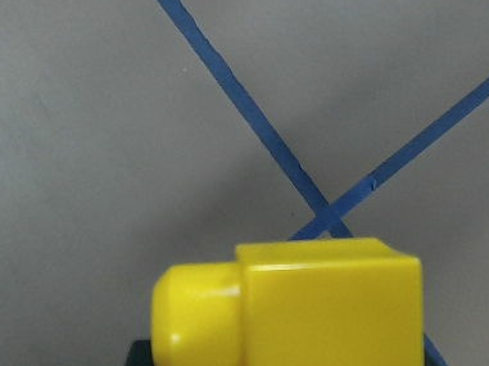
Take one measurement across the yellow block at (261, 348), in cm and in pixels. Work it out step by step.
Real size ~ 5.8 cm
Edge pixels: (153, 348), (422, 348)
Size in the image = 422 - 153 = 269 px
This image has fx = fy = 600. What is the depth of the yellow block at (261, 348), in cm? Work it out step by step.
Depth = focal length * real size / size in the image = 600 * 5.8 / 269 = 12.9 cm
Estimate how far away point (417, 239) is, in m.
0.353
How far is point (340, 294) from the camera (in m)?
0.125
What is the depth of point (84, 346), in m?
0.315
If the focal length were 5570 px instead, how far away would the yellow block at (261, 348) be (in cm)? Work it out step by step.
Depth = focal length * real size / size in the image = 5570 * 5.8 / 269 = 120.1 cm
